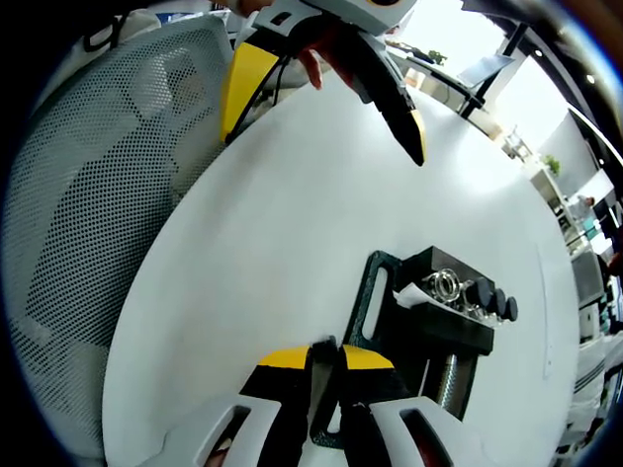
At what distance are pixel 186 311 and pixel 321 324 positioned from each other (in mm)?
93

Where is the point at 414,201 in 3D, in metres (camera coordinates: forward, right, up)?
(0.205, 0.110, 0.036)

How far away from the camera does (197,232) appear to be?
0.474 ft

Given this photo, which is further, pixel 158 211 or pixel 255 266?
pixel 158 211

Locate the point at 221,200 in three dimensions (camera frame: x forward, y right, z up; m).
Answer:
(0.161, -0.075, 0.028)

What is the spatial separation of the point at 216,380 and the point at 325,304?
9.1 centimetres

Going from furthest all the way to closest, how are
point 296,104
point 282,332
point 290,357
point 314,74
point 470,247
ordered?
point 296,104
point 470,247
point 314,74
point 282,332
point 290,357

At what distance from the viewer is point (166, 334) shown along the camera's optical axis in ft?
0.34

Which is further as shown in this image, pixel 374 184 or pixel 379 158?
pixel 379 158

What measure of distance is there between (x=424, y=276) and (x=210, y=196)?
0.17 metres

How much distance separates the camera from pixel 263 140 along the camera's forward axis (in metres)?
0.21

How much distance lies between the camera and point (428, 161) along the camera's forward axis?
257 millimetres

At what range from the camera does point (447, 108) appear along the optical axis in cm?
49.5

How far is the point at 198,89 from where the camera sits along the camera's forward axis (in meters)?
0.16

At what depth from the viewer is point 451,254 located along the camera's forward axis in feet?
0.60

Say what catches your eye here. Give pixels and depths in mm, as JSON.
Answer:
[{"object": "base flange", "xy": [363, 293], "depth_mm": 140}]

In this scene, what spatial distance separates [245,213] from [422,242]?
16.0cm

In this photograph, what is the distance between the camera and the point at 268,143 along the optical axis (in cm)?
20.5
